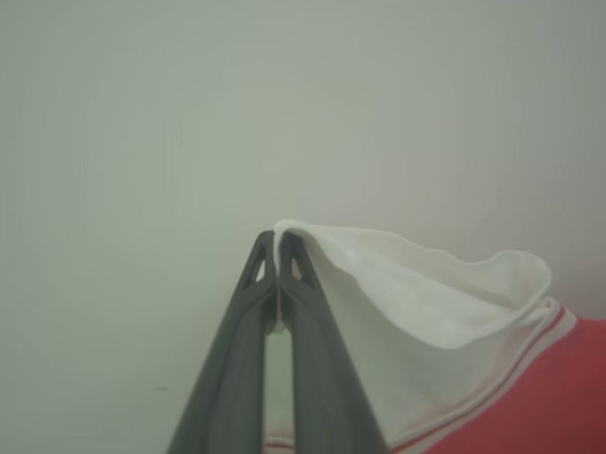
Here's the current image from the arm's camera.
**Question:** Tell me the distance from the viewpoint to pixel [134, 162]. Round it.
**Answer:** 21 cm

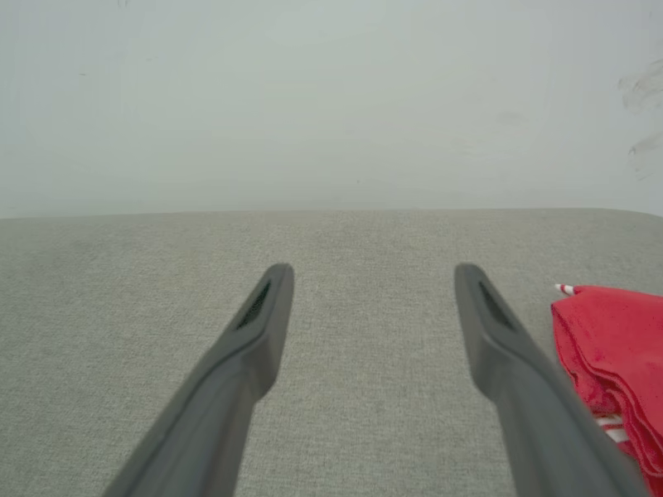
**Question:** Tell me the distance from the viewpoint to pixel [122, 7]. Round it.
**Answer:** 59 cm

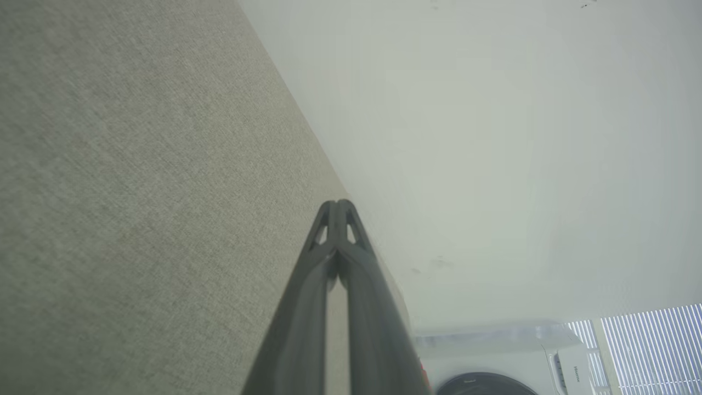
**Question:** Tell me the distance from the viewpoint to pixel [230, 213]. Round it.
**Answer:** 14 cm

